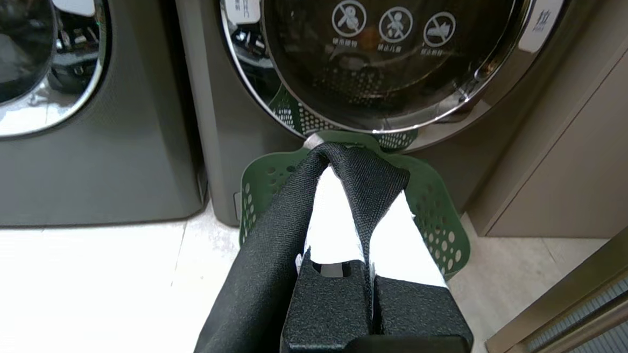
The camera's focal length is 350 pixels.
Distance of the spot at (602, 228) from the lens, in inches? 38.3 in.
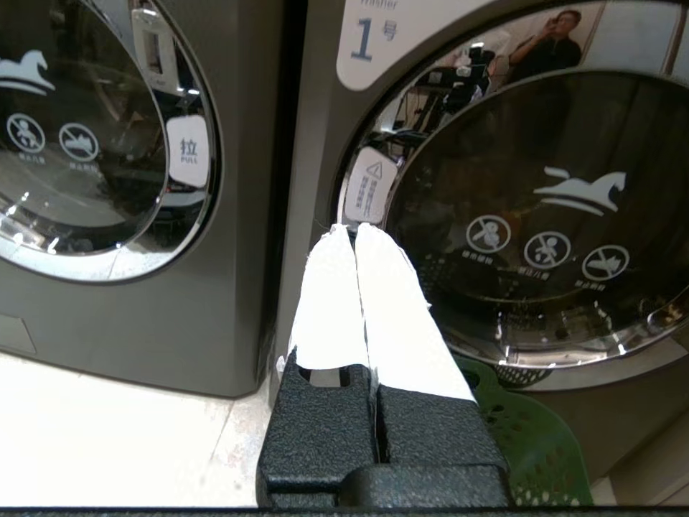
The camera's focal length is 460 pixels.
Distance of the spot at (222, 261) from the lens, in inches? 28.6 in.
